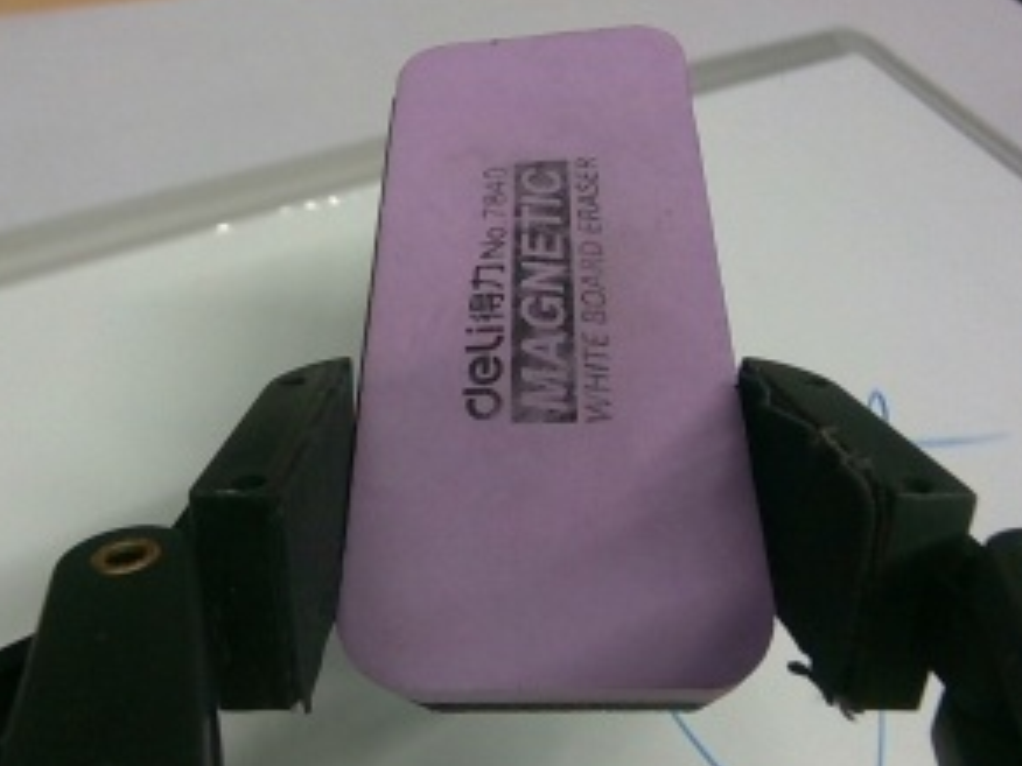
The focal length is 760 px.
<question>Ignore everything else; how wide is the purple whiteboard eraser, in centimeters? Answer in a sentence.</question>
<answer>The purple whiteboard eraser has a width of 4.4 centimeters.</answer>
